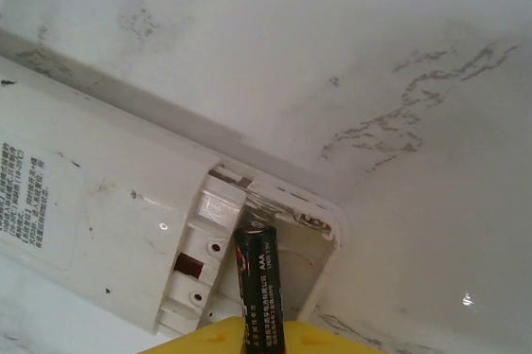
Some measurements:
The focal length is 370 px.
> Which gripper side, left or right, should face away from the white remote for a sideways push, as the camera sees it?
right
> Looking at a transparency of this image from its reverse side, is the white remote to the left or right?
right
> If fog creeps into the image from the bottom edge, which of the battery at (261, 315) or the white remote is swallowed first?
the battery
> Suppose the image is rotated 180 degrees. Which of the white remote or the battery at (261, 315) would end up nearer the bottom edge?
the white remote
